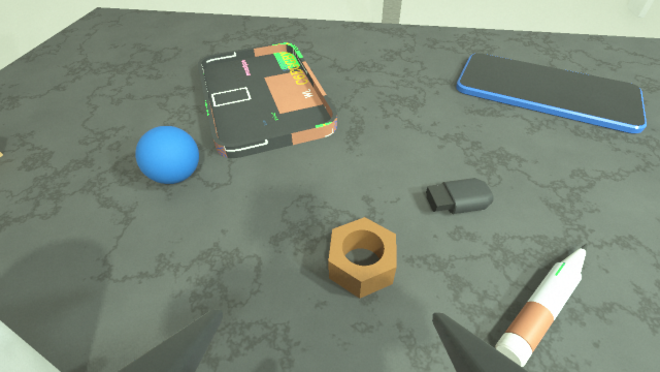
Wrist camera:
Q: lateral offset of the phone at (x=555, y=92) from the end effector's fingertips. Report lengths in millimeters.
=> 213 millimetres right.
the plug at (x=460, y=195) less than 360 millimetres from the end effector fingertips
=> Yes.
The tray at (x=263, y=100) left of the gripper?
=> Yes.
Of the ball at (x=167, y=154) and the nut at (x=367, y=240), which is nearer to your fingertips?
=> The nut.
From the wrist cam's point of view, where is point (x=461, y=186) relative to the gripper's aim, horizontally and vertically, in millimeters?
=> 92 millimetres right, 25 millimetres up.
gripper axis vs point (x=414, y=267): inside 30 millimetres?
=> No.
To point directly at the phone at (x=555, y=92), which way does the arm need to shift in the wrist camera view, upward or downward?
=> Up.
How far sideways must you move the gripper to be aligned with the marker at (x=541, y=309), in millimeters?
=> 112 millimetres right.
